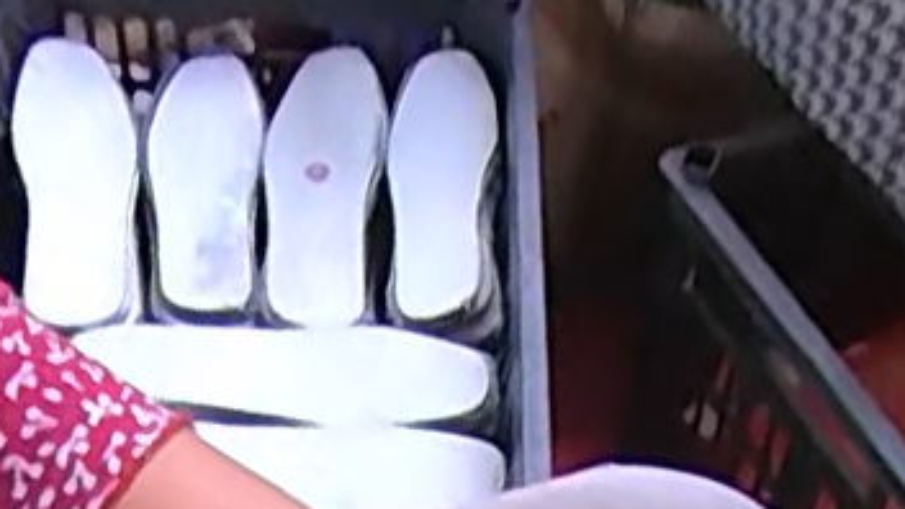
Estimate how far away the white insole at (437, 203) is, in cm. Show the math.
Opposite edges: (444, 47), (442, 325)
Real size ≈ 16.9 cm
Size in the image = √((444 − 442)² + (325 − 47)²) = 278 px
Focal length ≈ 1540 px
Depth = focal length × real size ÷ size in the image = 1540 × 16.9 ÷ 278 = 93.6 cm
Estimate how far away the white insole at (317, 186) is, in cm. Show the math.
Opposite edges: (337, 46), (306, 326)
Real size ≈ 17.2 cm
Size in the image = √((337 − 306)² + (326 − 46)²) = 282 px
Depth = focal length × real size ÷ size in the image = 1540 × 17.2 ÷ 282 = 93.9 cm
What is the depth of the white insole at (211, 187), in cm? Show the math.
Opposite edges: (211, 56), (193, 319)
Real size ≈ 16.2 cm
Size in the image = √((211 − 193)² + (319 − 56)²) = 264 px
Depth = focal length × real size ÷ size in the image = 1540 × 16.2 ÷ 264 = 94.5 cm
